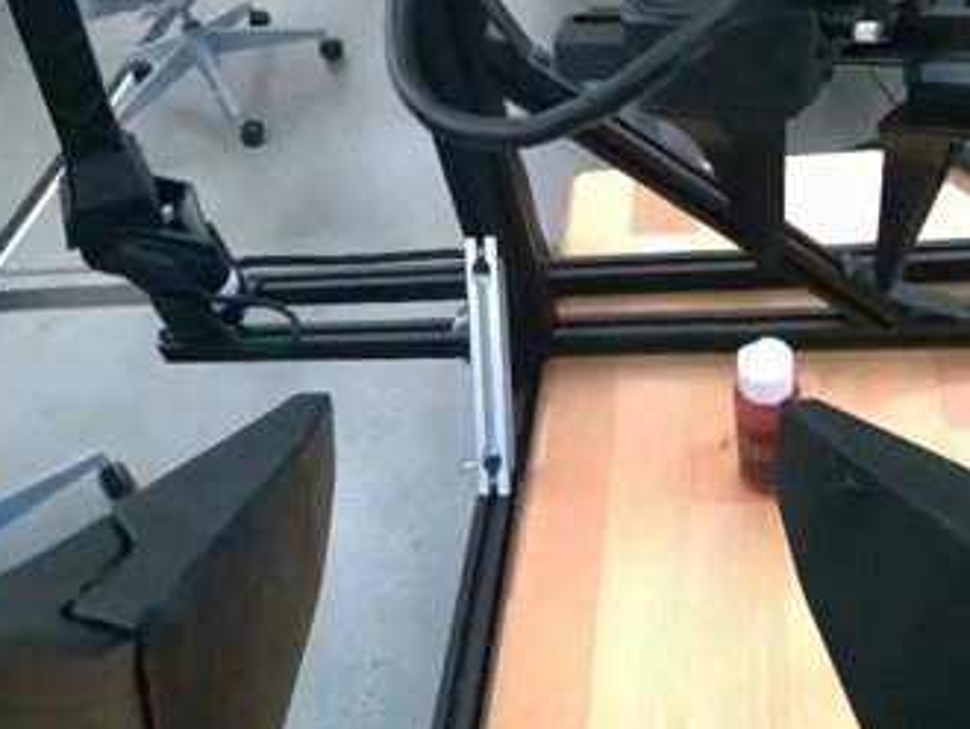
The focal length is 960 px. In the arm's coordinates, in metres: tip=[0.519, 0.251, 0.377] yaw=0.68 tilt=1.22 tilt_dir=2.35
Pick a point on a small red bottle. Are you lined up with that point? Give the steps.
Small red bottle: at (762, 368)
Spot straight below the gripper: below the picture
Offset right in the picture ≈ 0.058 m
Offset up in the picture ≈ 0.250 m
Picture right, in the arm's axes = (cos(yaw), sin(yaw)) = (cos(0.68), sin(0.68)) = (0.778, 0.629)
Picture up, in the arm's axes = (-sin(yaw), cos(yaw)) = (-0.629, 0.778)
Move = offset right × picture right + offset up × picture up = 0.058 × (0.778, 0.629) + 0.250 × (-0.629, 0.778) = (-0.112, 0.231) m
Target = tip + move = (0.519, 0.251) + (-0.112, 0.231) = (0.407, 0.482) m
Length of the move = √((-0.112)² + 0.231²) = 0.257 m
Lined up (within 0.02 m)? 0.257 ≥ 0.02, so no
